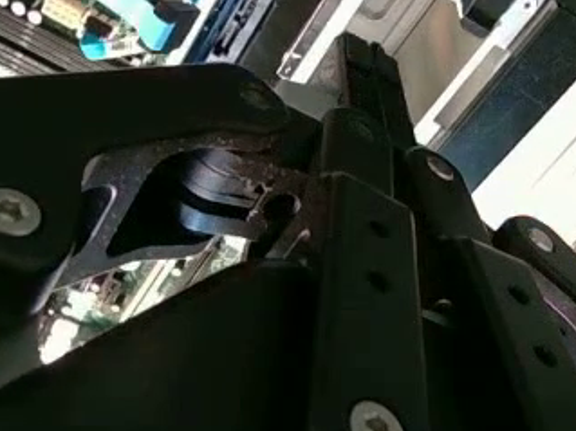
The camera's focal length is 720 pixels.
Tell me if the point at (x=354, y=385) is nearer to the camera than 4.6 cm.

Nope.

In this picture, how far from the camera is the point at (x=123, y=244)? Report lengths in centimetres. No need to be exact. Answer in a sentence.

The point at (x=123, y=244) has a depth from the camera of 11 cm.

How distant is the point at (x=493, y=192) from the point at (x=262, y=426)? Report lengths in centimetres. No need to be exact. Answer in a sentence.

Taking depth into account, the point at (x=262, y=426) and the point at (x=493, y=192) are 39 cm apart.

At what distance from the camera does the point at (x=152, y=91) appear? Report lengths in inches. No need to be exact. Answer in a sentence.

Seen from the camera, the point at (x=152, y=91) lies at a depth of 4 in.

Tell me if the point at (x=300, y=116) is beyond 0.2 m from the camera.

Nope.

